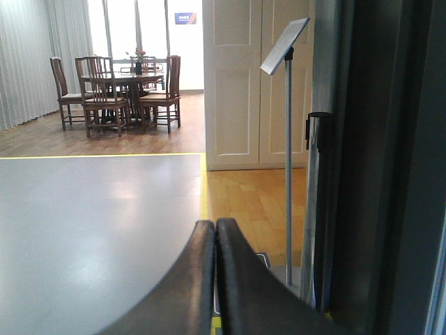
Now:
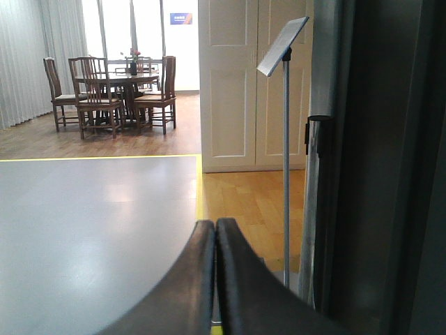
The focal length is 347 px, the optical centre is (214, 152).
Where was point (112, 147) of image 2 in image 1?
[118, 145]
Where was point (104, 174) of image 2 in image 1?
[109, 171]
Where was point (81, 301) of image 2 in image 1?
[88, 293]
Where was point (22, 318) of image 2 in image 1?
[31, 309]
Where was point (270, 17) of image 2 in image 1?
[273, 17]
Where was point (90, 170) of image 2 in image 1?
[96, 168]
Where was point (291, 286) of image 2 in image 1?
[293, 279]
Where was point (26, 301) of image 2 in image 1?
[35, 292]
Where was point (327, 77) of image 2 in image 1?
[328, 76]
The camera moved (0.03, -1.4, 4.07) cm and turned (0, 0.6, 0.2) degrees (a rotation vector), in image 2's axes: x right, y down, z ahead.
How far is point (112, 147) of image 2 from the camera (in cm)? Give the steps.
Match in image 1: (118, 145)
Lens distortion: small
Corrected for the turn = (118, 145) rotated by (0, -0.6, -0.2) degrees = (114, 145)
Parallax in x = 114 - 112 = 2 px, too small to triangulate
Depth: about 385.1 cm
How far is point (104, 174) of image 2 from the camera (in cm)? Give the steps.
Match in image 1: (109, 171)
Lens distortion: small
Corrected for the turn = (109, 171) rotated by (0, -0.6, -0.2) degrees = (105, 171)
Parallax in y = 171 - 174 = -3 px, too small to triangulate
Depth: about 306.4 cm
